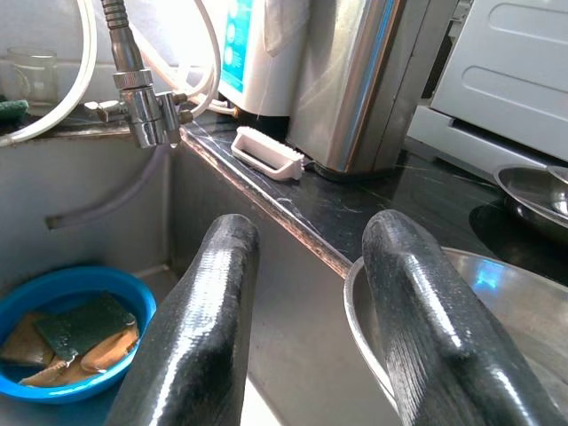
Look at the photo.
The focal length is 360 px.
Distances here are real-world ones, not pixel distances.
Give an estimate of the distance between point (10,126) and point (35,282). Round it.
approximately 18 cm

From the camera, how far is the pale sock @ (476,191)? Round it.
I can't see the pale sock here.

Distance of point (63,238) from the lens? Round it.
approximately 40 cm

Where in the image can you see a white brush?
(267,153)

